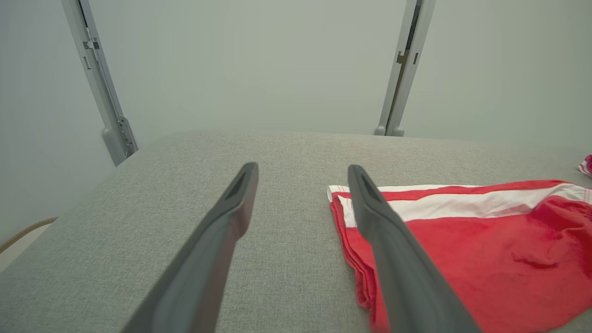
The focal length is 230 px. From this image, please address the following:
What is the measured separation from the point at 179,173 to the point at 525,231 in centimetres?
42.4

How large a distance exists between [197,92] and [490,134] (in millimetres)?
1104

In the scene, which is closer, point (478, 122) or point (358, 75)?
point (358, 75)

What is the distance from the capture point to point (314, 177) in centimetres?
32.5

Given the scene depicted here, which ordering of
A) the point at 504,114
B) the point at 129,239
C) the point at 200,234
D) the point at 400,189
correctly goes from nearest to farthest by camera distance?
the point at 200,234, the point at 129,239, the point at 400,189, the point at 504,114

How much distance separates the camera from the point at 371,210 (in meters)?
0.08

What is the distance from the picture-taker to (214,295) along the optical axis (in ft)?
0.20

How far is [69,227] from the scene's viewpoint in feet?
0.83

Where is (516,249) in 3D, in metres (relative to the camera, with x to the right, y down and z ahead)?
(0.204, 0.083, 0.197)

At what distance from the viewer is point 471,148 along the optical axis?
43.9cm

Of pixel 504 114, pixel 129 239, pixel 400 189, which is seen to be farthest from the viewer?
pixel 504 114

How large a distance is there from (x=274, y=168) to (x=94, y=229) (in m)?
0.23

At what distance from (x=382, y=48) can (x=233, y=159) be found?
625 millimetres

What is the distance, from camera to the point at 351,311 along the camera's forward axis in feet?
0.60

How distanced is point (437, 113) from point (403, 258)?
910 mm

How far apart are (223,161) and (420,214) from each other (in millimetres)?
283

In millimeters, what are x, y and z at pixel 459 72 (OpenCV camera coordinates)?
(544, -287, 735)

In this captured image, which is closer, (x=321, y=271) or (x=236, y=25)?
(x=321, y=271)

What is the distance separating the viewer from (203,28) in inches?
26.95

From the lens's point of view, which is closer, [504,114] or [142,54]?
[142,54]

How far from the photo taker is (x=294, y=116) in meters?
0.83

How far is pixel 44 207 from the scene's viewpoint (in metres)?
0.53

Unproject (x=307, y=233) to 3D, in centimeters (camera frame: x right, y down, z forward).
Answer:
(1.3, 8.1, 24.3)
